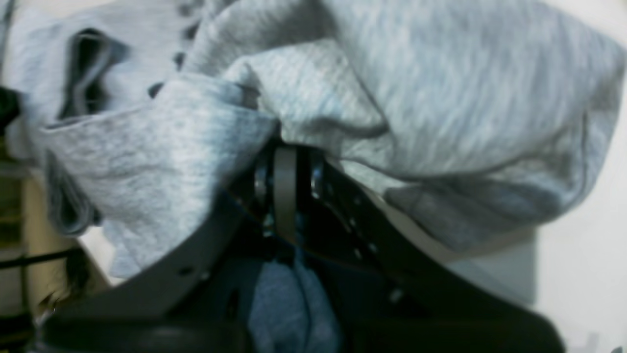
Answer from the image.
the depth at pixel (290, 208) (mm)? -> Estimated at 92 mm.
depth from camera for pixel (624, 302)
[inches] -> The camera is 3.1 in from pixel (624, 302).
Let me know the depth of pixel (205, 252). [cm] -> Somewhere near 6.3 cm.
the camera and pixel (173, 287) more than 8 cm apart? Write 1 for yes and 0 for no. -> 0
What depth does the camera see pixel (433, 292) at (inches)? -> 2.1 in.
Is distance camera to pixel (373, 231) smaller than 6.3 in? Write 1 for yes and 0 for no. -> 1
